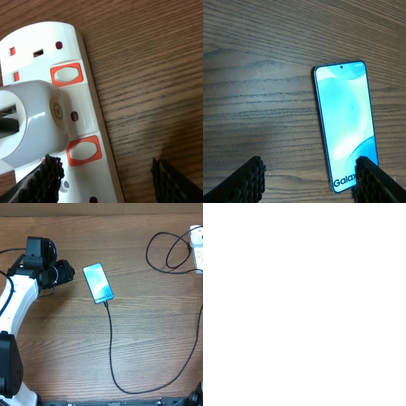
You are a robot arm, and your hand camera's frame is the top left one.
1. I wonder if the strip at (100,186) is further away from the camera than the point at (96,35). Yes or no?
no
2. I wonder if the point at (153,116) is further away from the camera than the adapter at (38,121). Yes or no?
yes
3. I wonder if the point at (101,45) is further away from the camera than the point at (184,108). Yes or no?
yes
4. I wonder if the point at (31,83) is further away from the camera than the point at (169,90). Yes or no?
no
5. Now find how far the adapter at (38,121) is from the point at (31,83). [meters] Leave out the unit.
0.023
